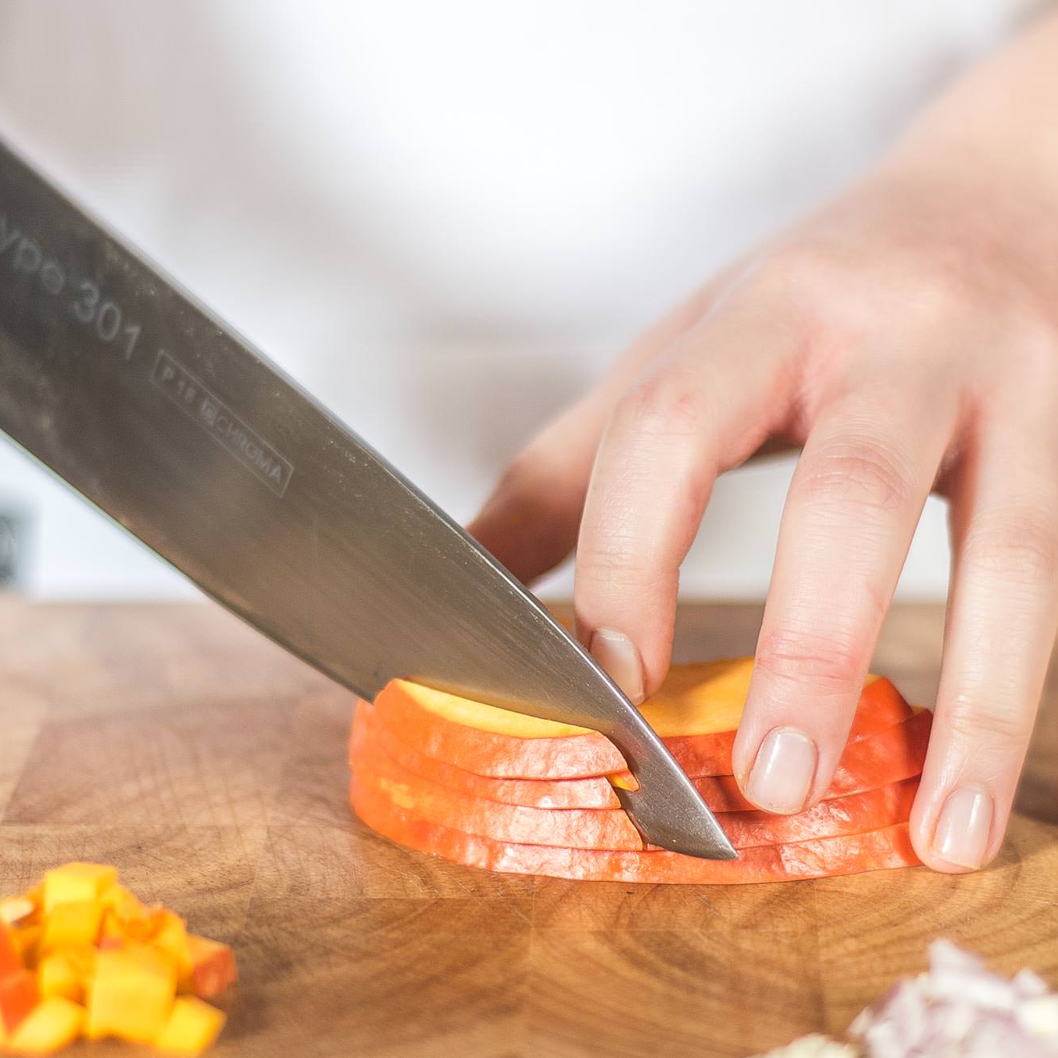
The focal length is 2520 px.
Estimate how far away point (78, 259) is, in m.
0.394
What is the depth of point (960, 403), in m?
0.401
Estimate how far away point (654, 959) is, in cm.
37.4
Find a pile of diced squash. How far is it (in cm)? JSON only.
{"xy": [74, 969], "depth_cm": 35.9}
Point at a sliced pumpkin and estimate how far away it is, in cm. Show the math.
Pixel: (637, 862)
Edges: (361, 817), (913, 862)
Span in pixels = √((913 − 361)² + (862 − 817)²) = 554 px
True span ≈ 8.7 cm
Depth = focal length × true span / span in pixels = 2520 × 8.7 / 554 = 39.6 cm
